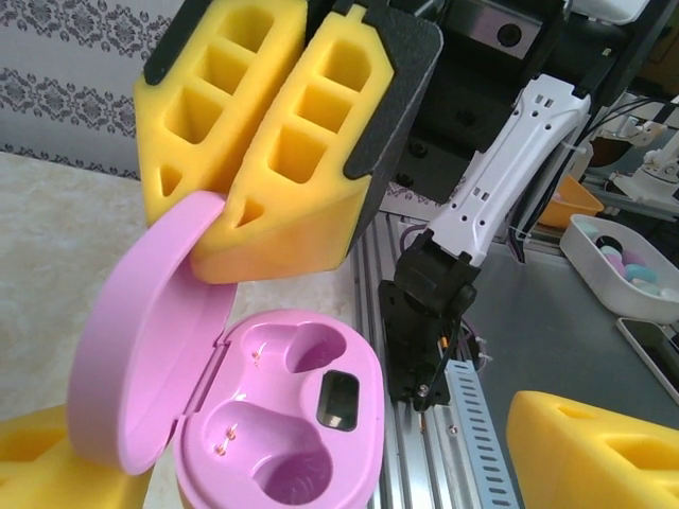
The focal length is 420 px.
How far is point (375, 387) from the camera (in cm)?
9.3
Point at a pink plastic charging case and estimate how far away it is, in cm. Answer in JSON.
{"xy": [270, 403], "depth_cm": 8.6}
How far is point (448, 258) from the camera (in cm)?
43.8
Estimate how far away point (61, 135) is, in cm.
71.5
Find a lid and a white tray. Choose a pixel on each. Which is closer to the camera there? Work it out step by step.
Lid: pixel (135, 354), depth ≈ 5.7 cm
White tray: pixel (616, 294), depth ≈ 68.6 cm
Comparison: 5.7 < 68.6
Closer: lid
